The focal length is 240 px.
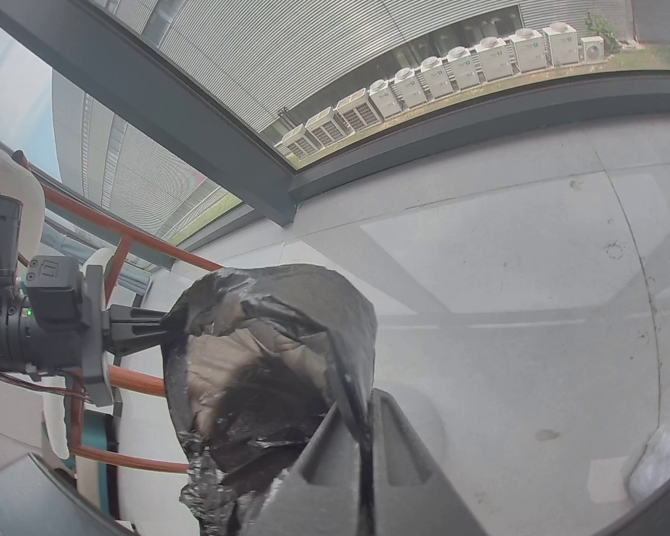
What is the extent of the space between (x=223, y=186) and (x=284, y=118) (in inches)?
9.88

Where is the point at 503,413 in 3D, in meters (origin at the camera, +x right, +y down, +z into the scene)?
(0.218, 0.196, 0.244)

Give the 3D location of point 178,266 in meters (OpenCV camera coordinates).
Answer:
(-1.101, -0.009, 1.566)

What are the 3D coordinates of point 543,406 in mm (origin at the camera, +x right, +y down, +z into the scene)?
(261, 180, 214)

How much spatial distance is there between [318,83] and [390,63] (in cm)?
17.2

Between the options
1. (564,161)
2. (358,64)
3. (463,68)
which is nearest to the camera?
(564,161)

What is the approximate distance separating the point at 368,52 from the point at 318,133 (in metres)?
0.259

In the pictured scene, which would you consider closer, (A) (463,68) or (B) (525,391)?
(B) (525,391)

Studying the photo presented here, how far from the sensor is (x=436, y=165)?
0.483 m

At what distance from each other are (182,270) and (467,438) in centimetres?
169.3

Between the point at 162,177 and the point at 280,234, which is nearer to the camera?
the point at 280,234

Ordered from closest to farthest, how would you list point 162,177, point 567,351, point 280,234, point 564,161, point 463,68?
point 567,351, point 564,161, point 463,68, point 280,234, point 162,177

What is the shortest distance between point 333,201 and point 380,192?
15.1 centimetres

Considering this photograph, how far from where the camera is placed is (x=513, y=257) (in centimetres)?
31.4

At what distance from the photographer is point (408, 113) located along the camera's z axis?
499mm

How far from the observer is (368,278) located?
18.99 inches

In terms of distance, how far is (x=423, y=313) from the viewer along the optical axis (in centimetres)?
38.0

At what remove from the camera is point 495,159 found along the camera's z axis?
393 mm

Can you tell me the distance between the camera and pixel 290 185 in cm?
75.5

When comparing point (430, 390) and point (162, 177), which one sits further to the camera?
point (162, 177)

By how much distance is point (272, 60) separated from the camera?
0.445 m

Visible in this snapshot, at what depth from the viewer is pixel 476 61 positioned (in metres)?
0.337

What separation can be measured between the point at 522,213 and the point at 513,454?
36.8 centimetres
